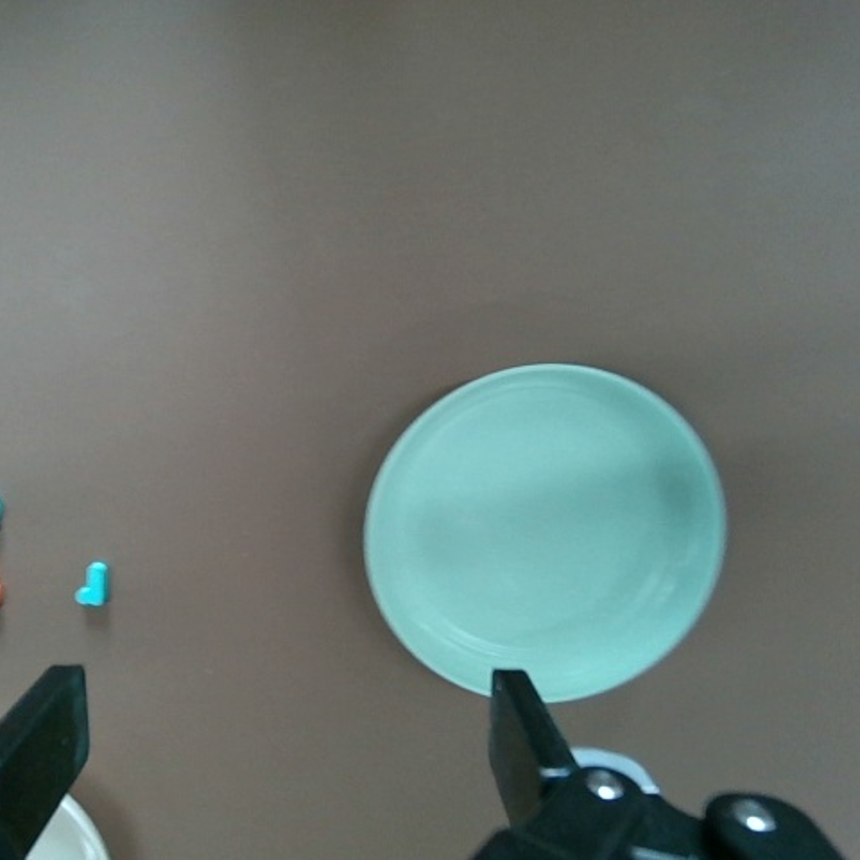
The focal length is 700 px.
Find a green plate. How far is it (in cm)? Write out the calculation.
Position in the image: (545, 524)
Endpoints: (366, 533), (724, 533)
Size in the image = 724 − 366 = 358 px
True size ≈ 20.0 cm
Distance from the camera = focal length × true size ÷ size in the image = 700 × 20.0 ÷ 358 = 39.1 cm
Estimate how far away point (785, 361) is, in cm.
38.8
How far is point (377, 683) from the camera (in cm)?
43.5
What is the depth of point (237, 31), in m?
0.38
